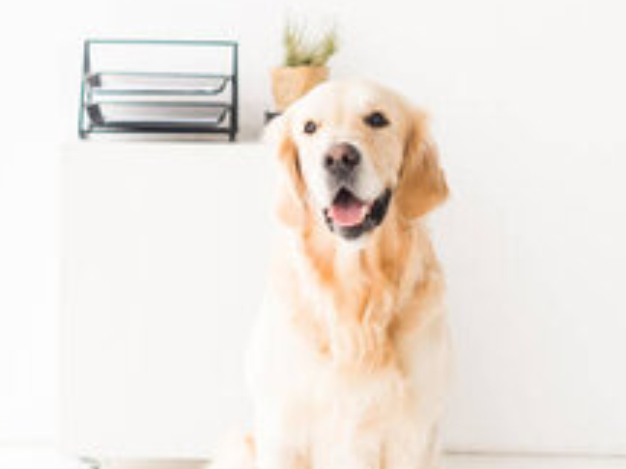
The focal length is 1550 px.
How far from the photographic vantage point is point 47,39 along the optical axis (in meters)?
3.45

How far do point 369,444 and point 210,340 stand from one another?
0.91 metres

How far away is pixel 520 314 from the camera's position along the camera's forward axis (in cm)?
352

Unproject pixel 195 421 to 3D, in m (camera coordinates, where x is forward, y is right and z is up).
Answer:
(3.13, -0.24, -0.38)

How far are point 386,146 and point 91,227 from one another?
986 mm

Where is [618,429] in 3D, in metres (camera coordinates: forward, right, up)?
(3.54, 0.69, -0.44)

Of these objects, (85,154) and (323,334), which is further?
(85,154)

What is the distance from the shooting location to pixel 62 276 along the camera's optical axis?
311 centimetres

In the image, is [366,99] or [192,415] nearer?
[366,99]

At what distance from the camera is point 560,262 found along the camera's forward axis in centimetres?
351

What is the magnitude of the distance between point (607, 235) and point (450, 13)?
0.61 meters

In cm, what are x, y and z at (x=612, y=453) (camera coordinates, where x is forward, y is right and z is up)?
(354, 68, -50)

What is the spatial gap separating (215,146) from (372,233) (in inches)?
35.0

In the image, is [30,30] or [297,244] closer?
[297,244]

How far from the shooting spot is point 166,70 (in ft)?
11.2

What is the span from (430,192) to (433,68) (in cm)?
117

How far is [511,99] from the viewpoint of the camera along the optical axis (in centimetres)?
349

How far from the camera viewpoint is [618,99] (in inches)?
138

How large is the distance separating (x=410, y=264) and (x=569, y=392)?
135 cm

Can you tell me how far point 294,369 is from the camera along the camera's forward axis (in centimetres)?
226

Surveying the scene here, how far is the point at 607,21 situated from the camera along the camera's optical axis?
349cm
